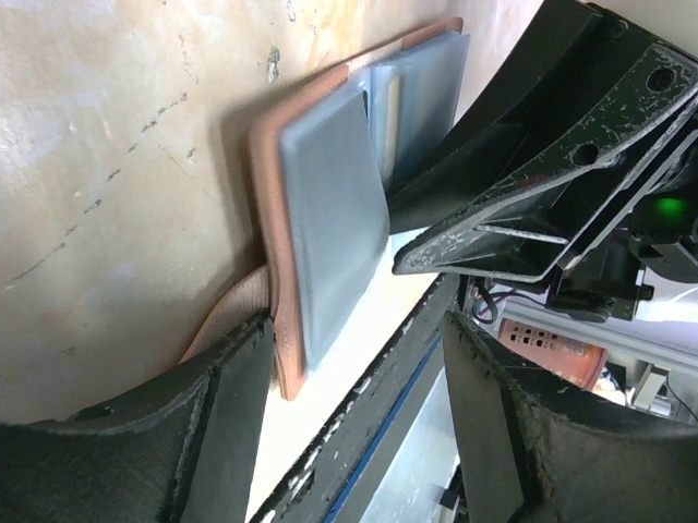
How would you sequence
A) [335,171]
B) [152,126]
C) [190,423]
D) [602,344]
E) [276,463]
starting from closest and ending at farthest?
1. [190,423]
2. [152,126]
3. [335,171]
4. [276,463]
5. [602,344]

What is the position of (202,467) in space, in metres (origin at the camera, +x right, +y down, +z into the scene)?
(-0.025, 0.035, 0.080)

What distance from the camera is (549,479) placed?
66 millimetres

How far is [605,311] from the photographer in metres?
0.421

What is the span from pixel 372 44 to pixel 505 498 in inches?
5.83

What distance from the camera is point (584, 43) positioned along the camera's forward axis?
0.599 ft

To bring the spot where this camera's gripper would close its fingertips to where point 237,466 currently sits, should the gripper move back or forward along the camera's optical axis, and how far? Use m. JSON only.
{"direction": "back", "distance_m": 0.045}

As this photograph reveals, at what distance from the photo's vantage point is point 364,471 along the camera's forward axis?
0.295 meters

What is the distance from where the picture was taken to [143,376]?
11.2 centimetres

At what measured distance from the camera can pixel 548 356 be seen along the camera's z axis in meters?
0.844

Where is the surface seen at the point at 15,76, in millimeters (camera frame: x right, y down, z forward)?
(-50, -28, 71)

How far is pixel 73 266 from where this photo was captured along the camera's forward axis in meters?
0.088

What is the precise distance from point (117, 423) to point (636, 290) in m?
0.435

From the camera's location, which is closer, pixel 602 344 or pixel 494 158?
pixel 494 158

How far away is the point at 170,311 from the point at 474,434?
7.7 centimetres

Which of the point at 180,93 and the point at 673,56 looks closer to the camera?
the point at 180,93

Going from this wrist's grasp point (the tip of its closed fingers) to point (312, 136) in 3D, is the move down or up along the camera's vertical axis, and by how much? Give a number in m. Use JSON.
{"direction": "up", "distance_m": 0.054}

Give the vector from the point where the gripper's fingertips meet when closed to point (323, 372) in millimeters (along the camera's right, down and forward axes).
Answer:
(-14, 30, 60)

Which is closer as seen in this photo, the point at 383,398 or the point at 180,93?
the point at 180,93

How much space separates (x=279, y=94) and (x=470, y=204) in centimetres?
8.3

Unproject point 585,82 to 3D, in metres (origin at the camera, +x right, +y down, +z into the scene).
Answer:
(0.094, -0.072, 0.185)

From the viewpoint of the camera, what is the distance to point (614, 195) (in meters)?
0.187

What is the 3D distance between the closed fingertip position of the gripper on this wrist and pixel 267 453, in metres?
0.072

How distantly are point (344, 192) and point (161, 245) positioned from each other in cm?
6.9

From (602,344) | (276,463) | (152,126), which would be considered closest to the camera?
(152,126)

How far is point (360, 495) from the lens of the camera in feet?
0.984

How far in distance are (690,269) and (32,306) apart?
32.7cm
